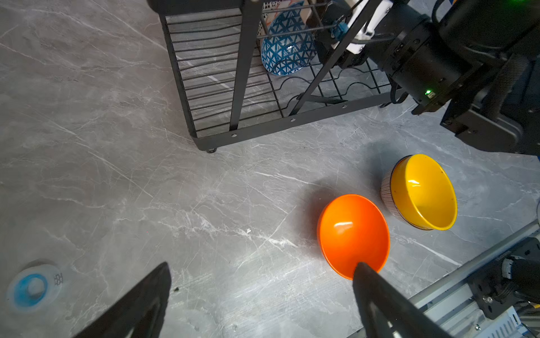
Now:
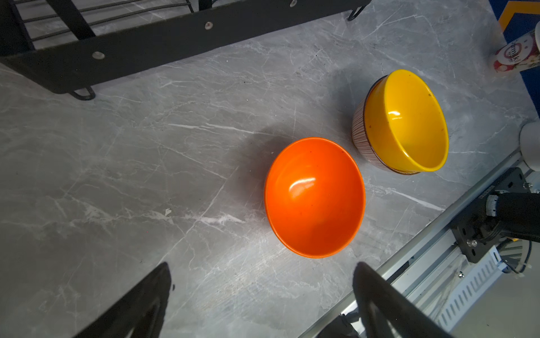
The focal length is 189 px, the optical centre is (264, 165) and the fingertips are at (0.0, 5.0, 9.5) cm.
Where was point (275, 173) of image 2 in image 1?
[325, 215]
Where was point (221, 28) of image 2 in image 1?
[299, 120]
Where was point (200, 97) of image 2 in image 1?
[275, 155]
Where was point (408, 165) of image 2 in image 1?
[423, 223]
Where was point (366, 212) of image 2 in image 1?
[390, 255]
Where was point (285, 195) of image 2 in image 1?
[329, 231]
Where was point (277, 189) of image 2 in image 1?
[325, 226]
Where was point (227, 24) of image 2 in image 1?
[303, 118]
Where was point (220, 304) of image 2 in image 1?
[277, 305]
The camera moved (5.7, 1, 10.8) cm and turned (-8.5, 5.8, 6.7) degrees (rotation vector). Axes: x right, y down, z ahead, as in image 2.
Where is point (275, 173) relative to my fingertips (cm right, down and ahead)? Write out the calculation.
Same point in image 1: (325, 215)
Lens distortion: small
Without the rotation = (325, 215) rotated by (8.5, -5.8, -6.7) degrees = (307, 179)
Shift in x = 307 - 275 = 32 px
Pixels from centre = 307 - 264 = 43 px
Depth = (focal length · move right - pixels from centre · move ahead) / shift = (189 · 5.7 - 43 · 10.8) / 32 = (1077.3 - 464.4) / 32 = 612.9 / 32 = 19.2 cm
Right of the camera = (x - centre x) · depth / focal length = (275 - 264) · 19.2 / 189 = 1.1 cm
Down from the camera = (y - centre y) · depth / focal length = (173 - 165) · 19.2 / 189 = 0.8 cm
Offset = (right, down, depth) - fingertips = (1.1, 0.8, 19.2) - (0.0, 5.0, 9.5) = (1.1, -4.2, 9.7) cm
Would the fingertips close on that exact spot? no
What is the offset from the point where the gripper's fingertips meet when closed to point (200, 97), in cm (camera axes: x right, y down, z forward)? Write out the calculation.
Same point in image 1: (275, 155)
Lens distortion: small
Without the rotation = (275, 155) rotated by (8.5, -5.8, -6.7) degrees = (253, 126)
Shift in x = 253 - 200 = 53 px
Pixels from centre = 253 - 264 = -11 px
Depth = (focal length · move right - pixels from centre · move ahead) / shift = (189 · 5.7 - (-11) · 10.8) / 53 = (1077.3 - (-118.8)) / 53 = 1196.1 / 53 = 22.6 cm
Right of the camera ≈ -7.6 cm
Down from the camera ≈ -7.6 cm
Offset = (right, down, depth) - fingertips = (-7.6, -7.6, 22.6) - (0.0, 5.0, 9.5) = (-7.6, -12.6, 13.1) cm
Would the fingertips close on that exact spot? no
